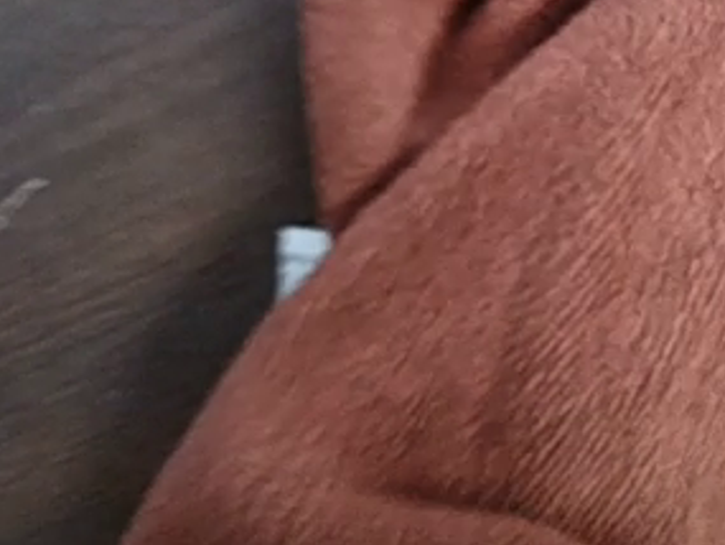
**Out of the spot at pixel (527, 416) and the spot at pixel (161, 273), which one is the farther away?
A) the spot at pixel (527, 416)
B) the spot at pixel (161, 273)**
B)

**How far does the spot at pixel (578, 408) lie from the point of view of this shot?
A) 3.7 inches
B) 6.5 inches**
A)

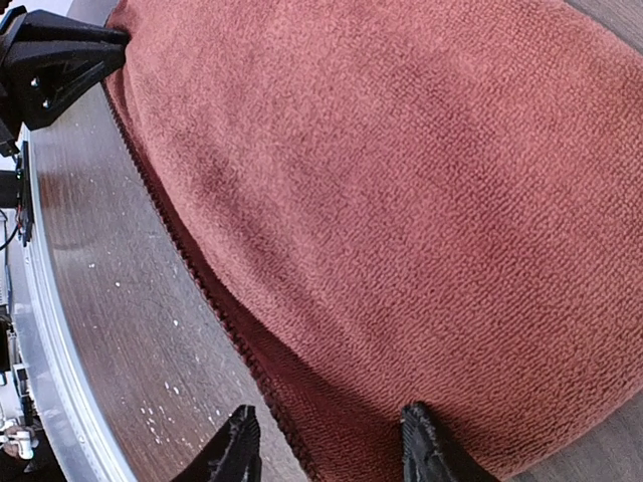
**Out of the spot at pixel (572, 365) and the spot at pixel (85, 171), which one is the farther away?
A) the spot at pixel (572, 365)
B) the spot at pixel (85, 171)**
B)

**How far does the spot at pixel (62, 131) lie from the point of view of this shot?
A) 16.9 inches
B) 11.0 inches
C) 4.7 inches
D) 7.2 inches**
B)

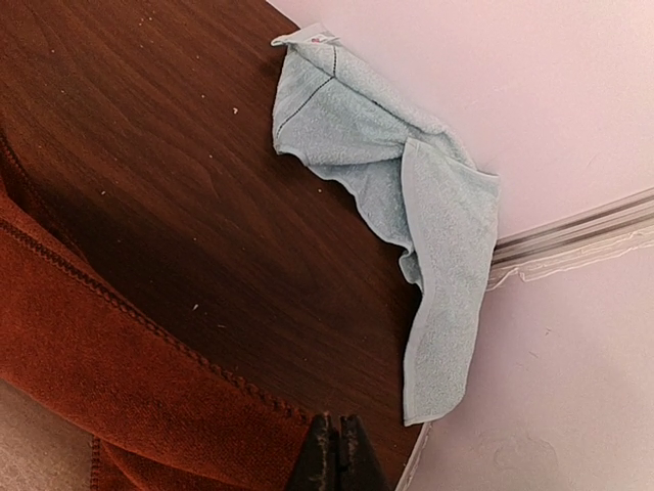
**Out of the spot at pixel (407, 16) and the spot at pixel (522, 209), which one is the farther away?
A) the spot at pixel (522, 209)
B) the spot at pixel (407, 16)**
A)

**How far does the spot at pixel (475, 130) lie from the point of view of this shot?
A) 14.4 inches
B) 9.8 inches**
A)

